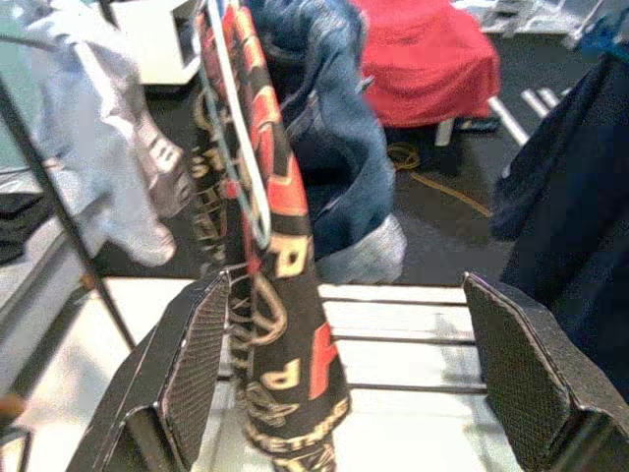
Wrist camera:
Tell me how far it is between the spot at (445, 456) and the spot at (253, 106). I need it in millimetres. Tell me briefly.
827 millimetres or so.

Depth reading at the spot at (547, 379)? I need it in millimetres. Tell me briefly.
Looks like 72 millimetres.

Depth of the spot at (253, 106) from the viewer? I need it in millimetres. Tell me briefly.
I'd estimate 227 millimetres.

